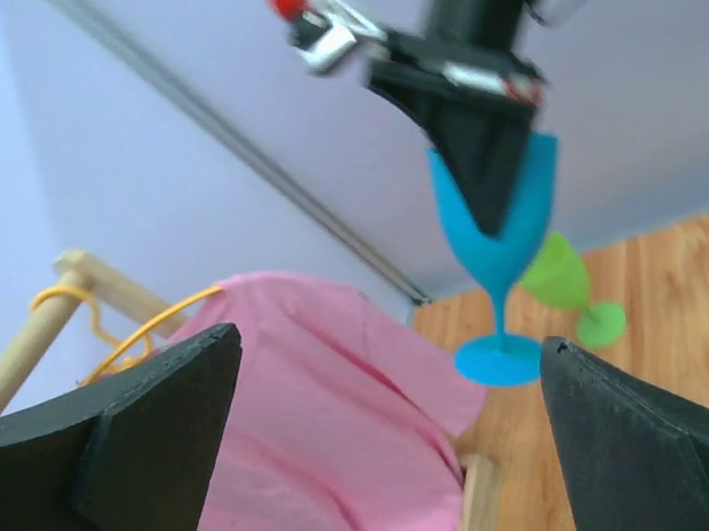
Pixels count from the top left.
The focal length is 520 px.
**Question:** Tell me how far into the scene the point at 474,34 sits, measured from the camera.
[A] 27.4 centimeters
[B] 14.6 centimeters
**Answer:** A

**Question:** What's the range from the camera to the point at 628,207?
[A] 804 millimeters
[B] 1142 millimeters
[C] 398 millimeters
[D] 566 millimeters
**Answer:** A

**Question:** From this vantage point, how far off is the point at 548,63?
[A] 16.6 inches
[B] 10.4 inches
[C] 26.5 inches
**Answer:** C

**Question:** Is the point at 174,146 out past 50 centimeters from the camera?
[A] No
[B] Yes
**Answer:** B

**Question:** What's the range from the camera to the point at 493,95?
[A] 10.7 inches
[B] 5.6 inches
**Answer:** A

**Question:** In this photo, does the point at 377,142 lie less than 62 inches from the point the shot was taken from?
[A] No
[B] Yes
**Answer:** B

